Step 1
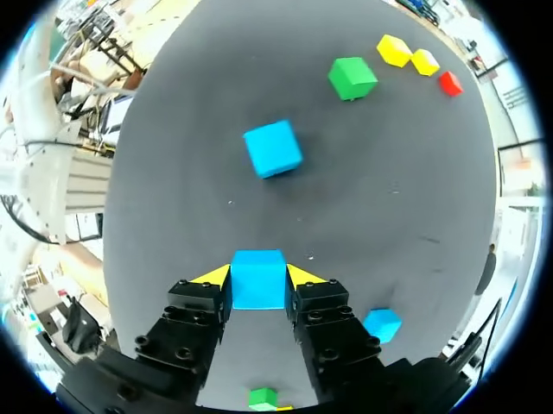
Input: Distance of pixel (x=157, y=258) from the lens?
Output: 14.7 cm from the camera.
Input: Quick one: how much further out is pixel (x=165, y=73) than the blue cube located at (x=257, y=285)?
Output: 5.4 cm behind.
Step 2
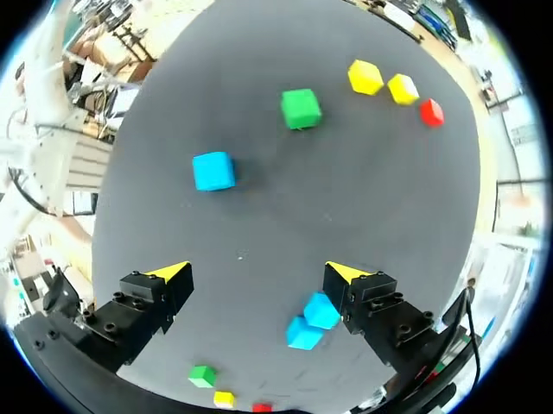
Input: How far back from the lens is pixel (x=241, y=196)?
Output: 18.1 cm, roughly.
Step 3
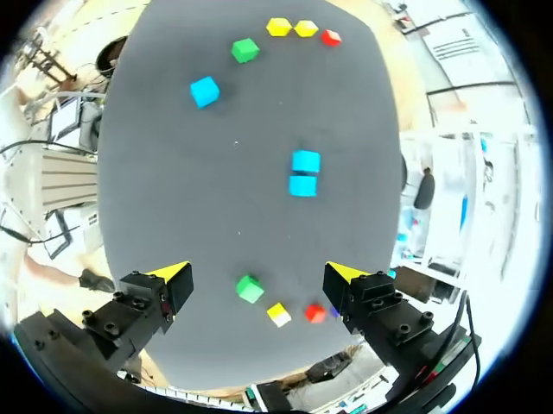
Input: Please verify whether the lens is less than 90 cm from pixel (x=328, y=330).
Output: yes
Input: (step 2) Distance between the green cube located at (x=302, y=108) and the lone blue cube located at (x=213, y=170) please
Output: They're about 9.8 cm apart.
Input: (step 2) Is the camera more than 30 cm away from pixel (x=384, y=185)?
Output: no
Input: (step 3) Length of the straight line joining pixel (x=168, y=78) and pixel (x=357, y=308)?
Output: They're about 33.7 cm apart.
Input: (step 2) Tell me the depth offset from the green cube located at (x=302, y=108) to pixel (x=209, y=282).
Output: Pixel (x=209, y=282) sits 3.1 cm further back.
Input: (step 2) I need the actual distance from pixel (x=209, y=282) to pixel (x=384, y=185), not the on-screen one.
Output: About 22.7 cm.
